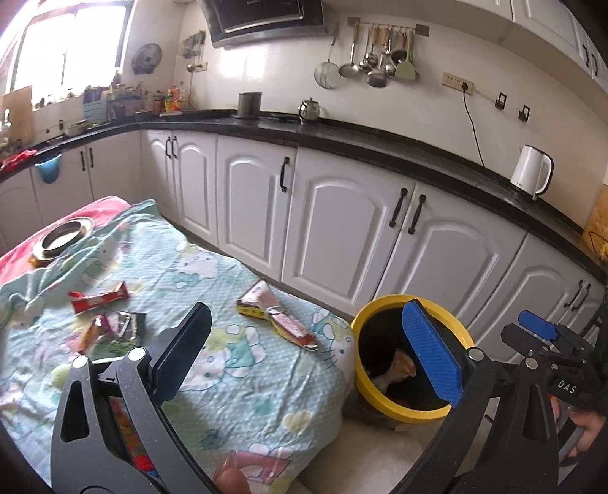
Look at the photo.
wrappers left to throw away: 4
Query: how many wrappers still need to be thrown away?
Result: 4 wrappers
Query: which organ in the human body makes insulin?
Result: the pancreas
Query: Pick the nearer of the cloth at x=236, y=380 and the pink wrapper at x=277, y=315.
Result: It looks like the cloth is nearer.
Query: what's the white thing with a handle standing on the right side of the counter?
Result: it looks like an electric kettle.
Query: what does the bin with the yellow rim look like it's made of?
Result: plastic
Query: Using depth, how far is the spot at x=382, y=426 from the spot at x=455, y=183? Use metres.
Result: Best guess: 0.581 m.
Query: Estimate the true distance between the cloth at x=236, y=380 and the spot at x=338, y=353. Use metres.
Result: Roughly 0.134 m in a straight line.
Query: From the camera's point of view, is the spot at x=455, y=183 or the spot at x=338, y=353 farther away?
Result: It's the spot at x=455, y=183.
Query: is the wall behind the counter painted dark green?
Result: no, it's a pale colour
